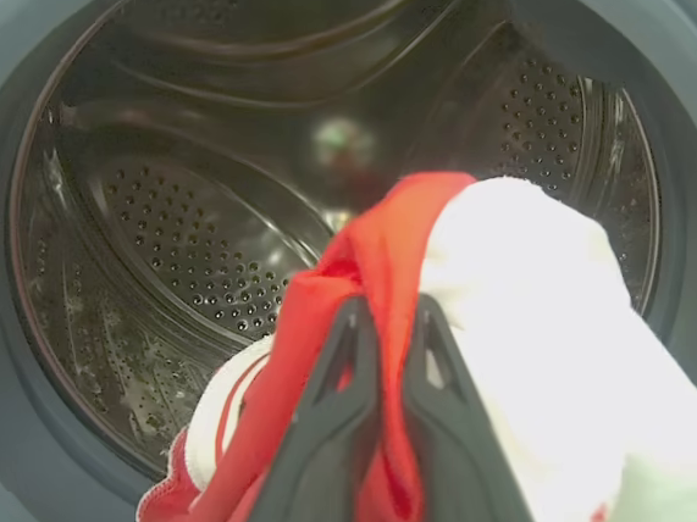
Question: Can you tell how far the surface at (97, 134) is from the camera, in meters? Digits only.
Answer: 0.490

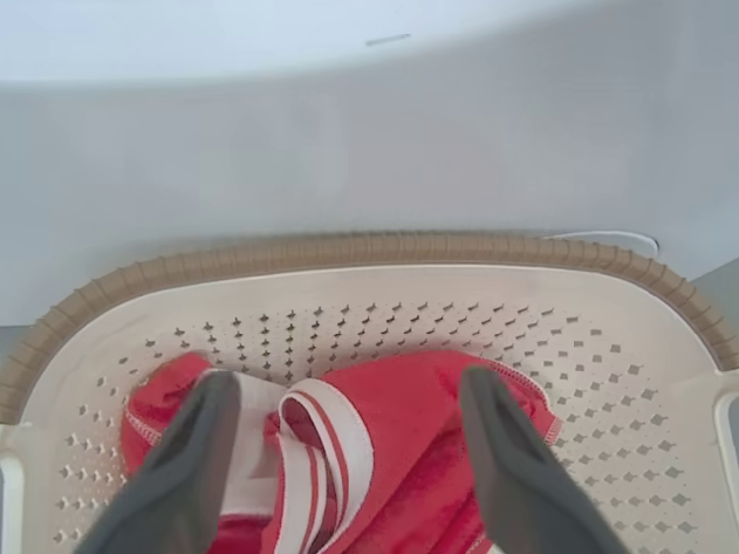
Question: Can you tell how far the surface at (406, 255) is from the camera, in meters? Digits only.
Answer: 0.234

